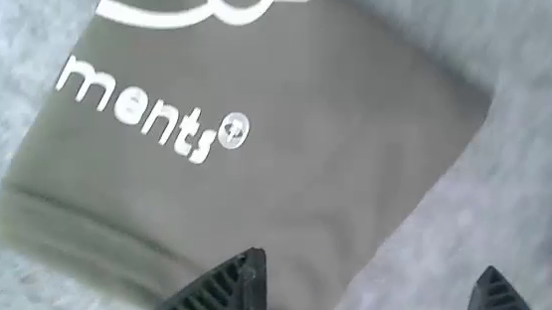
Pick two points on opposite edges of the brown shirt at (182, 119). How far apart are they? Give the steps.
Real size ≈ 16.9 cm
Edges: (70, 55), (386, 236)
Apparent size = √((386 - 70)² + (236 - 55)²) = 364 px
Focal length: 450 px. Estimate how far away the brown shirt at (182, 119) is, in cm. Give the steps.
Depth = focal length × real size / apparent size = 450 × 16.9 / 364 = 20.9 cm
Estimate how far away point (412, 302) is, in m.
0.235
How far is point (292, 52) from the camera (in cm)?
19.6
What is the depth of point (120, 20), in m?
0.195
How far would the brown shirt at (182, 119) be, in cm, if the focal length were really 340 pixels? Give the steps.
Depth = focal length × real size / apparent size = 340 × 16.9 / 364 = 15.8 cm
